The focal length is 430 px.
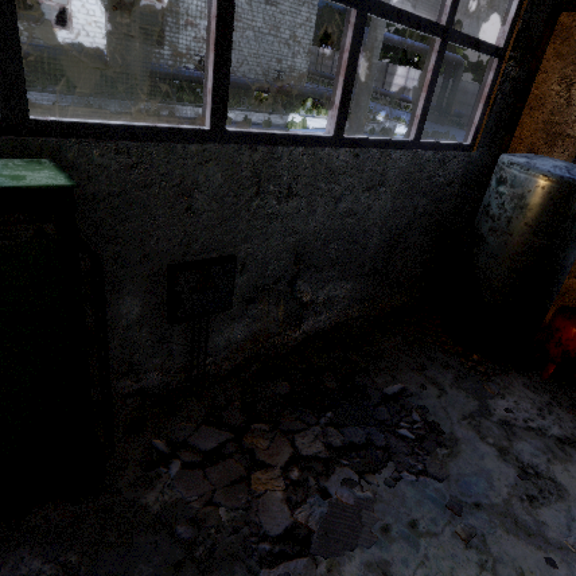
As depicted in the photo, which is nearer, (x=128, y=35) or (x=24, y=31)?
(x=24, y=31)

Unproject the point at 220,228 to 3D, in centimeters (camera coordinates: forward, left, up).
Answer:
(390, 57, 53)

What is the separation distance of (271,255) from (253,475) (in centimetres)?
208

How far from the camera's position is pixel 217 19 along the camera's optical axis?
310cm

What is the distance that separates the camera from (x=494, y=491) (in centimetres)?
403

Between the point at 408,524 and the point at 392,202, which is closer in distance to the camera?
the point at 408,524

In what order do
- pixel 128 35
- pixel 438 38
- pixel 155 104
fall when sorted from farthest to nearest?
pixel 128 35 → pixel 155 104 → pixel 438 38

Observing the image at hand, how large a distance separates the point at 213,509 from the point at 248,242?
2315mm

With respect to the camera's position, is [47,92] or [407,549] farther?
[47,92]

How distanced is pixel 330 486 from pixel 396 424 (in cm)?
115

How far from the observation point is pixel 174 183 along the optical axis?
346 cm

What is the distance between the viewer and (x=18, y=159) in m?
2.78

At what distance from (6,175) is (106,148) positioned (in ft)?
2.30

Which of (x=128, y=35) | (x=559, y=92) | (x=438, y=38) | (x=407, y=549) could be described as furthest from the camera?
(x=128, y=35)

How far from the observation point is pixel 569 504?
157 inches

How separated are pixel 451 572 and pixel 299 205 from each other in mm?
3493

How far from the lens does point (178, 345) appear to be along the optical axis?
427 cm

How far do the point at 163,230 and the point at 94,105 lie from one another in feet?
52.8

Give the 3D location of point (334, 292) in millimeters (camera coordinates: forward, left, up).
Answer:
(5388, -609, -61)

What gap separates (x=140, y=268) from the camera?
11.9 ft

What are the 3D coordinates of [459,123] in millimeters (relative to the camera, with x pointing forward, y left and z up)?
(37404, -15648, 14943)

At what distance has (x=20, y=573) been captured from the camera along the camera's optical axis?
3119mm

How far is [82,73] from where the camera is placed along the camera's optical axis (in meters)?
22.9
